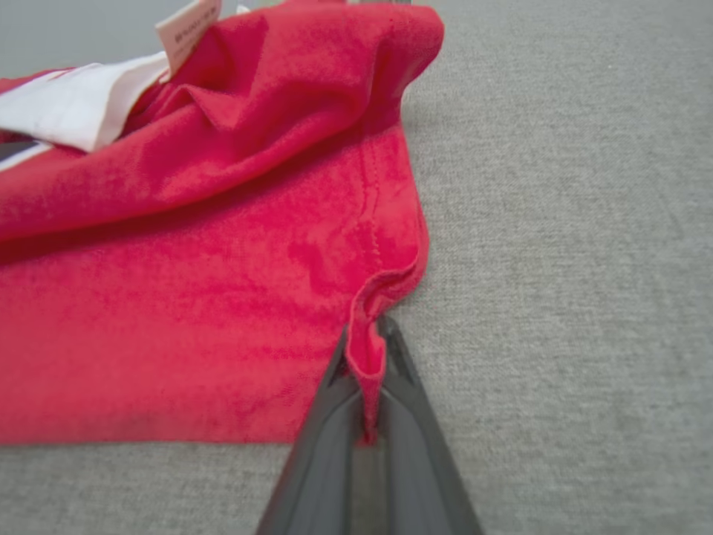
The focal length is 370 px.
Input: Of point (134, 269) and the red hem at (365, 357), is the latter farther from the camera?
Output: no
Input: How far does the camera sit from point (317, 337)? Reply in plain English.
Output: Measured from the camera, point (317, 337) is 9.3 centimetres away.
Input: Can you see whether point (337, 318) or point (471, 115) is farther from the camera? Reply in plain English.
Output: Ranking point (337, 318) and point (471, 115) by depth, the farther comes out as point (471, 115).
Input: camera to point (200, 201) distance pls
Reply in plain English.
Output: From the viewpoint of this photo, point (200, 201) is 12.5 centimetres away.
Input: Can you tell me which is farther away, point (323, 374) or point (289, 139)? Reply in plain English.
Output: Between point (323, 374) and point (289, 139), the one lying at greater depth is point (289, 139).
